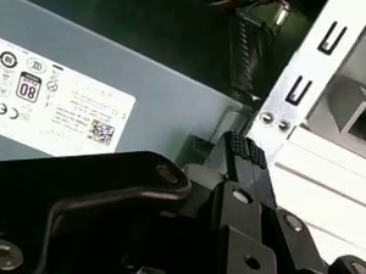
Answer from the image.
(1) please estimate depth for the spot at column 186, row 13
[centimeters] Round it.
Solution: 27 cm
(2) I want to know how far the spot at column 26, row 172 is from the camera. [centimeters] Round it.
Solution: 9 cm
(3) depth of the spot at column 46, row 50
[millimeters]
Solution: 199 mm
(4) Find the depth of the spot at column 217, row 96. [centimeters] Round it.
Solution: 20 cm
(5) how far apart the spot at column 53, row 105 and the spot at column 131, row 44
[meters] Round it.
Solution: 0.04 m
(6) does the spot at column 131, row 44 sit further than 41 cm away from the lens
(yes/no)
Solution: No
